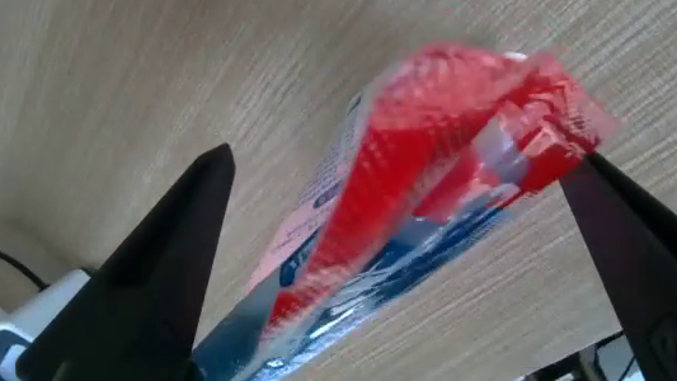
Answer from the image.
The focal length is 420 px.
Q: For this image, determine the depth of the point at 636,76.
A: Roughly 168 mm.
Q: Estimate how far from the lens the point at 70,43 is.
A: Roughly 266 mm.
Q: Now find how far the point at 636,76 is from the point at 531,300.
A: Roughly 125 mm.
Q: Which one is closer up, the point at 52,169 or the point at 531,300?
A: The point at 531,300.
